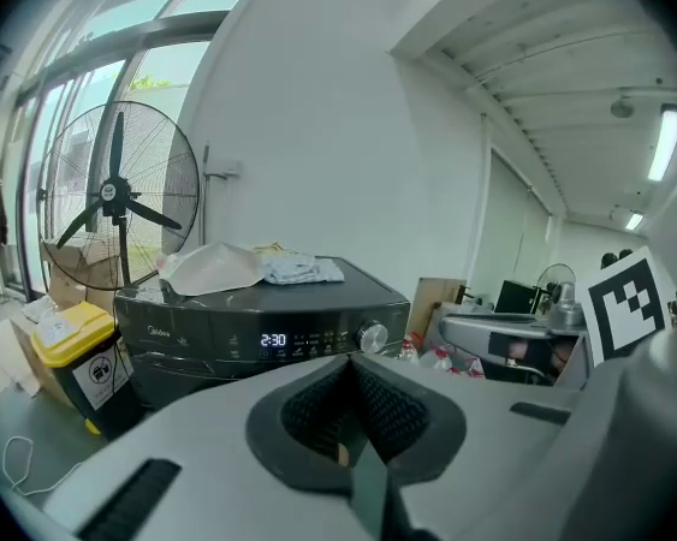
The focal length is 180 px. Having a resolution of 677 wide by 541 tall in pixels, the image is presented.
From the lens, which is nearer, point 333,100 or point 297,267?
point 297,267

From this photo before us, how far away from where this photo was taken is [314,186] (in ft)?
3.04

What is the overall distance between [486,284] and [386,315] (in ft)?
8.19

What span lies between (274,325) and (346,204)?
34.85 inches

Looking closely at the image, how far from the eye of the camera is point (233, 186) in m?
0.80

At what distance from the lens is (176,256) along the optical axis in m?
0.28

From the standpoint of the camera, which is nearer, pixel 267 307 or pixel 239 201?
pixel 267 307

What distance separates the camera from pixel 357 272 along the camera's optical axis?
0.58 m

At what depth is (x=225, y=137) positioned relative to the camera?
70.7 centimetres

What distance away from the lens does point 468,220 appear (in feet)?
4.54

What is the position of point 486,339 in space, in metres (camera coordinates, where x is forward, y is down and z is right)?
(0.117, 0.057, 0.119)

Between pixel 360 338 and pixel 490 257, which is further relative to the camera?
pixel 490 257

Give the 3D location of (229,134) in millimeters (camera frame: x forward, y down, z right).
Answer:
(707, -683, -554)

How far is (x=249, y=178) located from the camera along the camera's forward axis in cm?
81.0

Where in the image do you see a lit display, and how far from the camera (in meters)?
(274,340), 0.275 meters

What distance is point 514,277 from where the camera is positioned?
2.36 m

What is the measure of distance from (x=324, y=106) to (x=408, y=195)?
2.478 feet

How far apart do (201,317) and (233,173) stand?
32.91 inches
